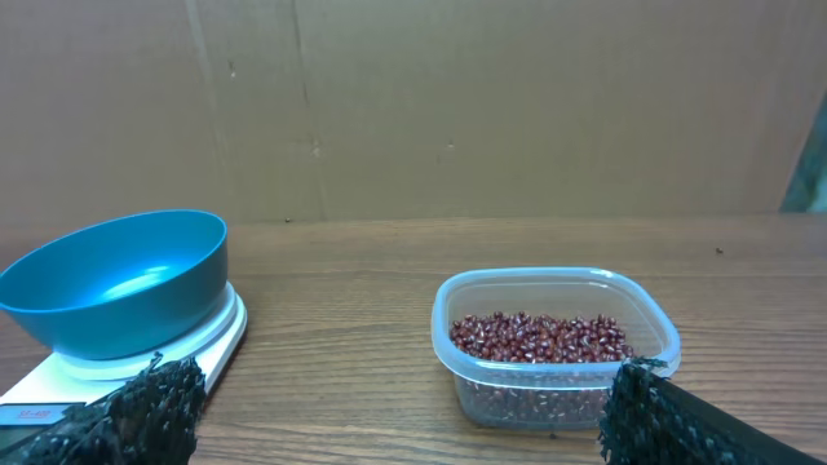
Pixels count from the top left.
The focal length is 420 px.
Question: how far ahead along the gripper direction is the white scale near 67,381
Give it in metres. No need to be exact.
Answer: 0.18 m

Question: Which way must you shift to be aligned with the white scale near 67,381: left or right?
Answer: left

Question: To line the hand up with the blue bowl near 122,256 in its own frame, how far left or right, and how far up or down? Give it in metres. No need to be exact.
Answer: left 0.29 m and down 0.13 m

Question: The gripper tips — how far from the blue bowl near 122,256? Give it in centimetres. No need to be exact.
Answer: 43 cm

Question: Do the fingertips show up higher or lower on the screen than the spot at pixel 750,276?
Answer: lower

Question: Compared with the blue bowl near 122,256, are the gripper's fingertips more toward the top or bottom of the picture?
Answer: bottom

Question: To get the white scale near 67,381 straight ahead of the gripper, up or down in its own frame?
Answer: down

